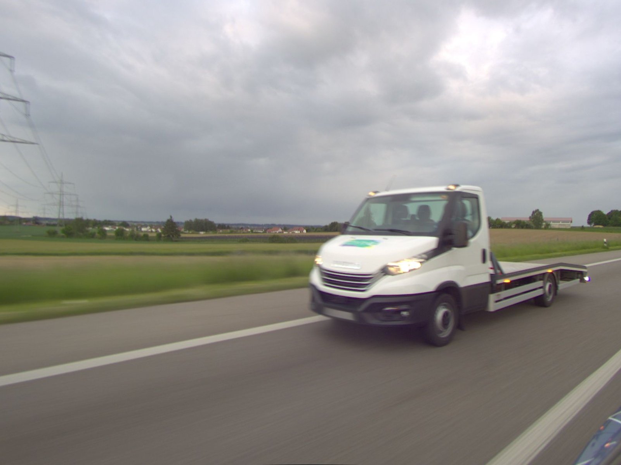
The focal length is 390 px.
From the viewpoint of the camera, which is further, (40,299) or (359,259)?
(40,299)

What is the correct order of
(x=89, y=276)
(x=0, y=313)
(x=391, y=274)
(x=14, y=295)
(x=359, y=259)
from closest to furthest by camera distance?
1. (x=391, y=274)
2. (x=359, y=259)
3. (x=0, y=313)
4. (x=14, y=295)
5. (x=89, y=276)

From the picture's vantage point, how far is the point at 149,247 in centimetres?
7869

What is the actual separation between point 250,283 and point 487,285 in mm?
6347

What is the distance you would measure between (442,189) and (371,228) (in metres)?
1.30

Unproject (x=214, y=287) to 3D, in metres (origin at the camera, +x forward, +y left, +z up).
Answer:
(9.61, 2.39, -1.33)

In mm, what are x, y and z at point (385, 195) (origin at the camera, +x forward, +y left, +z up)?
(6920, -1353, 638)

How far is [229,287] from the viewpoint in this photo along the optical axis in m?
9.76

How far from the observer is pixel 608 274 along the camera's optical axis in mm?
13287

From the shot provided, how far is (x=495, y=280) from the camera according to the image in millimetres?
5957

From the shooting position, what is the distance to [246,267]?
11.7 metres

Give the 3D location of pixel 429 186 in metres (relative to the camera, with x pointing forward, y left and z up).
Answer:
(6.12, -1.89, 0.70)

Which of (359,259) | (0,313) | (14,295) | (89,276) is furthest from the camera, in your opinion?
(89,276)

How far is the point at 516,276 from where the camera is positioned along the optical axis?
6269 mm

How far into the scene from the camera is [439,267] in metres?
5.02

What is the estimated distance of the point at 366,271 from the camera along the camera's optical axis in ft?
18.1

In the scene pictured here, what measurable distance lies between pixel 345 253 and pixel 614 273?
13.0 m

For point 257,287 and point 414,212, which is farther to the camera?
point 257,287

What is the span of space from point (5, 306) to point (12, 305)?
117mm

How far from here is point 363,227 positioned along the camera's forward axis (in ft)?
22.2

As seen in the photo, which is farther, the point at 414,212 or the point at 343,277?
the point at 414,212

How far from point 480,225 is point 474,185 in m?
1.29

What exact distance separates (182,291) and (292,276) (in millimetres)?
4670
